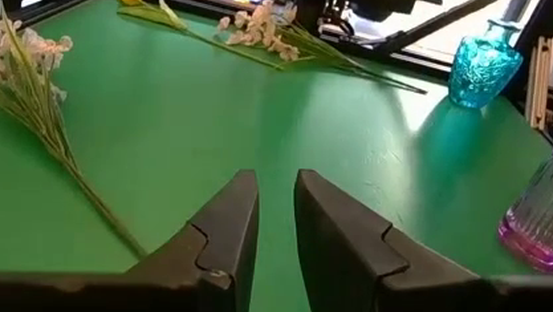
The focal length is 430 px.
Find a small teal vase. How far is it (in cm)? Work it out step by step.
Location: (488, 61)
Opposite edges: (475, 106), (499, 21)
Size in the image = sqrt((499 - 475)**2 + (106 - 21)**2) = 88 px
True size ~ 13.3 cm
Depth = focal length * true size / size in the image = 430 * 13.3 / 88 = 65.0 cm
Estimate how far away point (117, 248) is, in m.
0.304
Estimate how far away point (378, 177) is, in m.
0.455
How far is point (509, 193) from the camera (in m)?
0.482
